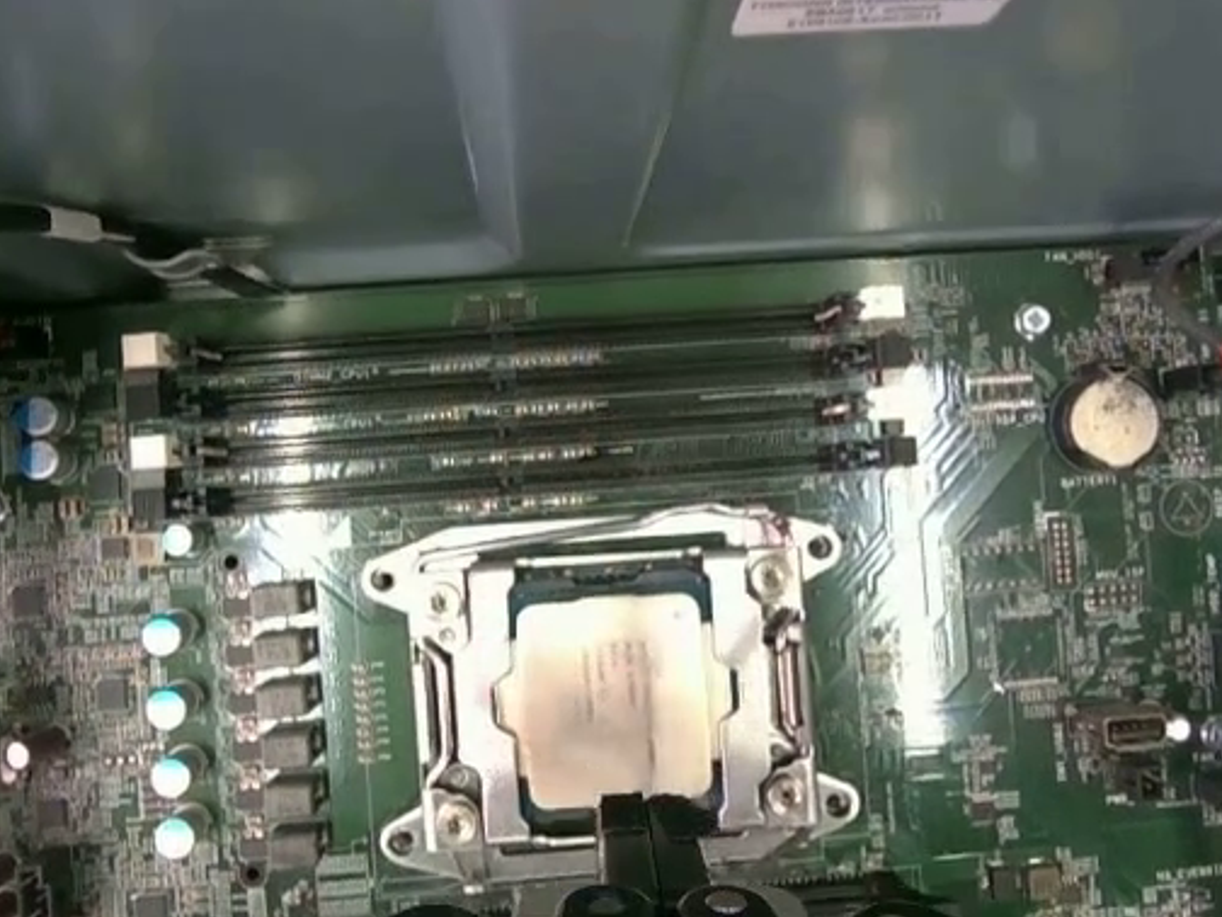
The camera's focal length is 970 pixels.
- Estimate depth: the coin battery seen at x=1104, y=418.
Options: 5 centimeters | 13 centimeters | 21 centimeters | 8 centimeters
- 21 centimeters
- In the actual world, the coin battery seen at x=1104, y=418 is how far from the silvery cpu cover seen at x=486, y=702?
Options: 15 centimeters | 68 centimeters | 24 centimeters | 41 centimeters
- 15 centimeters
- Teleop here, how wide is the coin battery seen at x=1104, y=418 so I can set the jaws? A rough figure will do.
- 2 centimeters.
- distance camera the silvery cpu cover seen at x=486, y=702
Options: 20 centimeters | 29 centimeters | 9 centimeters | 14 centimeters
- 20 centimeters
